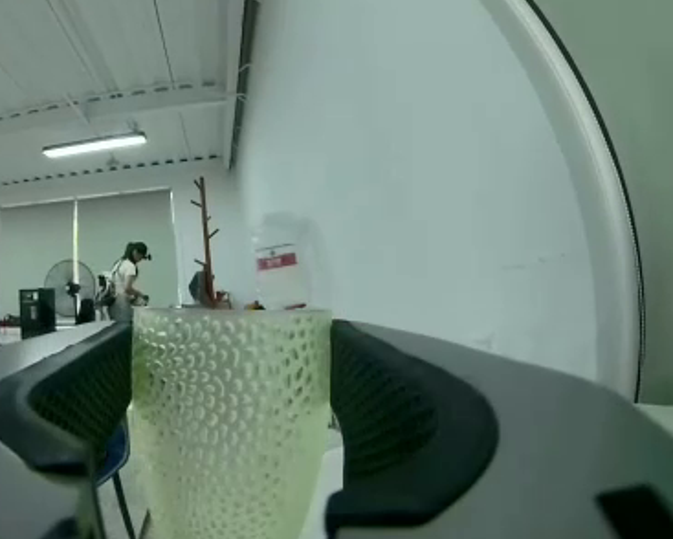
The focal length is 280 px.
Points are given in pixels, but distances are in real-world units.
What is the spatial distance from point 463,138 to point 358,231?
1.515 ft

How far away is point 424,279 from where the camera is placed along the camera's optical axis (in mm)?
648

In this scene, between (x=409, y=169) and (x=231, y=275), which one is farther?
(x=231, y=275)

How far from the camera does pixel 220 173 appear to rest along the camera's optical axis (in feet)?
12.75

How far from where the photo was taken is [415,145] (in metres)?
0.57

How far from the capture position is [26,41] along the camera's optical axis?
635 millimetres

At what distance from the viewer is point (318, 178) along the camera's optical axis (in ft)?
3.55

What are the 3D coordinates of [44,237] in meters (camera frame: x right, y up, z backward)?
(-4.360, 0.161, -2.724)

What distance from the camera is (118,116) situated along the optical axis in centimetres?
175.4

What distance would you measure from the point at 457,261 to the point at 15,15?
260.2 cm

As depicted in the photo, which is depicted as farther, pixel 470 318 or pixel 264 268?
pixel 264 268

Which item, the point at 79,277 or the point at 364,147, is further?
the point at 79,277

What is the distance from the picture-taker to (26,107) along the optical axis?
1.17 m

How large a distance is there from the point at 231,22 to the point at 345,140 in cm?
142.5

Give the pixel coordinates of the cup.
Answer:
(228, 455)

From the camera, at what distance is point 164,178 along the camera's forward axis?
11.507ft

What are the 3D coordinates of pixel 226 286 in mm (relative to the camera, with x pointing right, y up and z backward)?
(-1567, -311, -3909)

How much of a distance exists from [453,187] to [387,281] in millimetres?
334
